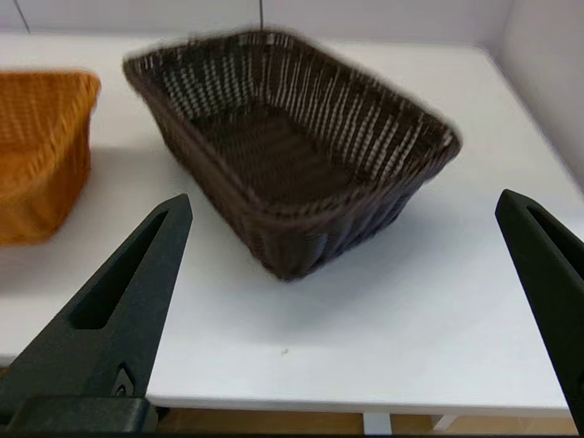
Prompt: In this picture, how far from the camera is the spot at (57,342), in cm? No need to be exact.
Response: approximately 7 cm

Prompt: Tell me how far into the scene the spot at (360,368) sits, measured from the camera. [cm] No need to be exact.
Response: approximately 31 cm

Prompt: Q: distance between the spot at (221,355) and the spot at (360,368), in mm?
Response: approximately 108 mm

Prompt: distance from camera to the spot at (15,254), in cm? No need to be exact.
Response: approximately 35 cm

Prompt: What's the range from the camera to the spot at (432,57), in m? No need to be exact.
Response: approximately 0.77 m

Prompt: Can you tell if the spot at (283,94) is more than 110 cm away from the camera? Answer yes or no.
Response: no

